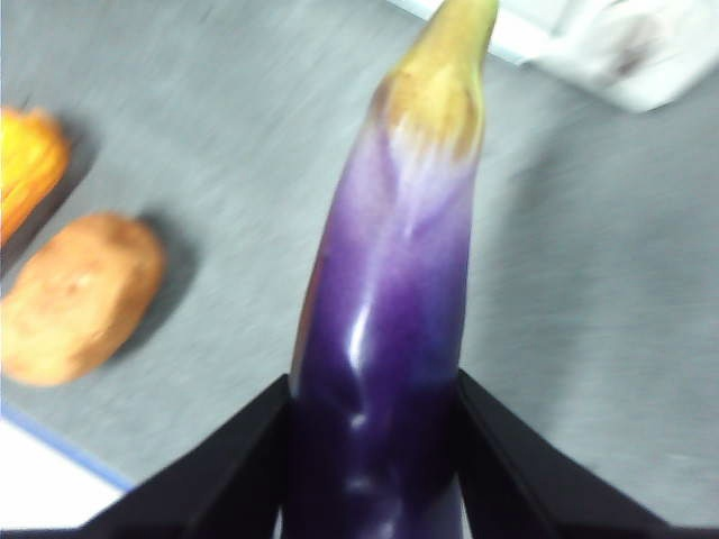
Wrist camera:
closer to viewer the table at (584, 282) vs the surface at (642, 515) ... the surface at (642, 515)
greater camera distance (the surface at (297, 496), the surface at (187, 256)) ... the surface at (187, 256)
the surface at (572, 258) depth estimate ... 29.0 cm
